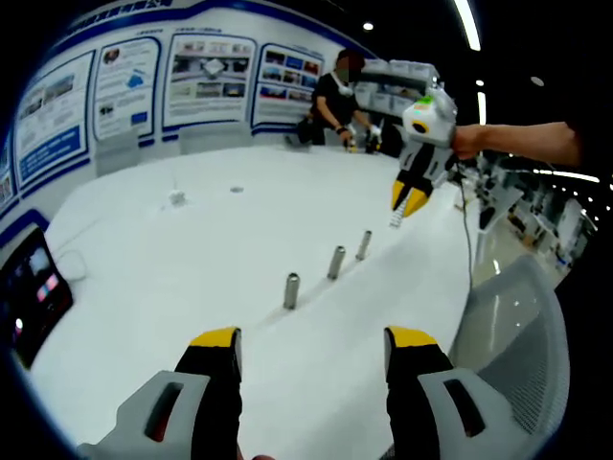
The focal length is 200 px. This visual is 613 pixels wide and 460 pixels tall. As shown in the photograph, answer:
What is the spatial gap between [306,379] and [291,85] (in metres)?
2.733

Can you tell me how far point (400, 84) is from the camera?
200.2 cm

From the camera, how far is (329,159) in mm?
1023

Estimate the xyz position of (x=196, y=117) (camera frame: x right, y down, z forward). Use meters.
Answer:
(-1.138, -1.182, 1.575)

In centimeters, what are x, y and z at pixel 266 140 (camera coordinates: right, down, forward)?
(-53.1, -116.6, 229.6)

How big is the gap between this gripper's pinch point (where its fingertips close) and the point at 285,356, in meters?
0.114

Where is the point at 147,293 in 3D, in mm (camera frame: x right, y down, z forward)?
(-233, 85, 213)

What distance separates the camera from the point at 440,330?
0.240 metres

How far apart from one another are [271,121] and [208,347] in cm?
258.4

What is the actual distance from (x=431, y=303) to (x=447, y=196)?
2.965 feet

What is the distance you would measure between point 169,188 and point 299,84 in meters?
2.389

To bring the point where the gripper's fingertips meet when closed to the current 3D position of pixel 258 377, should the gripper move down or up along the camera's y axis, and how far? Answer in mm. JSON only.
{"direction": "down", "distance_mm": 89}

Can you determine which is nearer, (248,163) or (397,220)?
(397,220)

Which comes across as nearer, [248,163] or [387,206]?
[387,206]

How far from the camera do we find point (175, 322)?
0.195 meters

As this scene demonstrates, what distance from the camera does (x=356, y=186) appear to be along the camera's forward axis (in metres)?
0.713

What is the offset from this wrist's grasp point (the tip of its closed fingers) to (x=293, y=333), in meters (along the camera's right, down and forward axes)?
(-0.023, 0.059, 0.107)

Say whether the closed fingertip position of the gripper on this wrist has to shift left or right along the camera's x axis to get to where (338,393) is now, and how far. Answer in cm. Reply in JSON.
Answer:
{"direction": "right", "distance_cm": 2.7}

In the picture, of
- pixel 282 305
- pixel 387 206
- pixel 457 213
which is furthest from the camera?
pixel 457 213

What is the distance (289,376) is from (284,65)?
8.877 ft

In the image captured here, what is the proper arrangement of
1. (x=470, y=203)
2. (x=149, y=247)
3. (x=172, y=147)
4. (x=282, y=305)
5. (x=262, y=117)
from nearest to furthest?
(x=282, y=305), (x=149, y=247), (x=470, y=203), (x=172, y=147), (x=262, y=117)

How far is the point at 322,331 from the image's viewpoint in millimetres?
230

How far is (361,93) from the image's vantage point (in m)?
2.271

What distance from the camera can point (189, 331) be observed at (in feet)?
0.630

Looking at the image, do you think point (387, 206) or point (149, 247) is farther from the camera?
point (387, 206)

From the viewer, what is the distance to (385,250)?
398mm

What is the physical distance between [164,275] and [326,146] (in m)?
1.465
